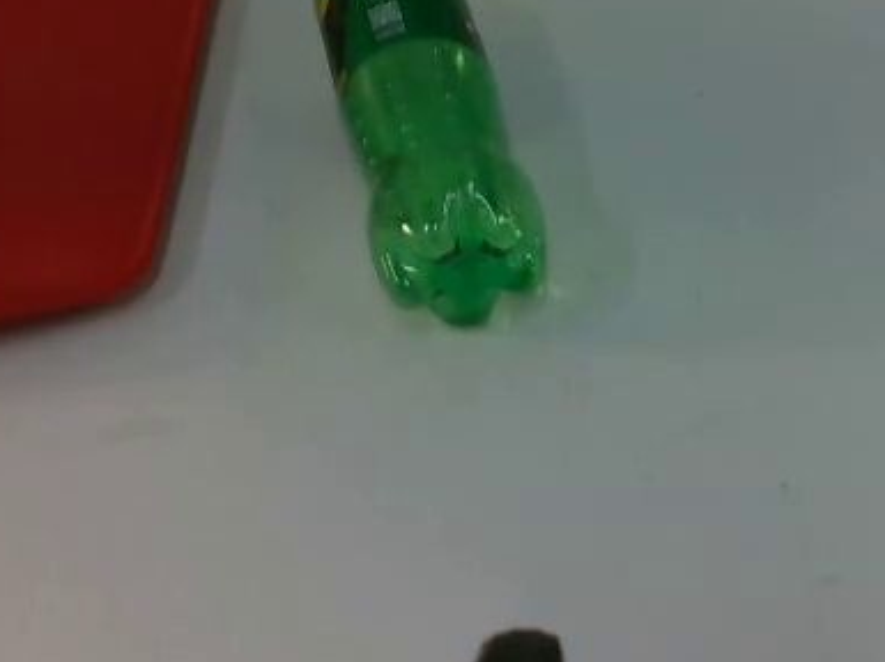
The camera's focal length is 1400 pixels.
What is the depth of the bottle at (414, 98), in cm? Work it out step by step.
True size ≈ 5.6 cm
Edge pixels: (346, 115), (493, 79)
Size in pixels = √((493 - 346)² + (115 - 79)²) = 151 px
Depth = focal length · true size / size in pixels = 1400 · 5.6 / 151 = 51.9 cm
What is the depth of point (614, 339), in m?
0.500
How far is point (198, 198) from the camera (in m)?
0.548
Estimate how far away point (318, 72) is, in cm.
59.5
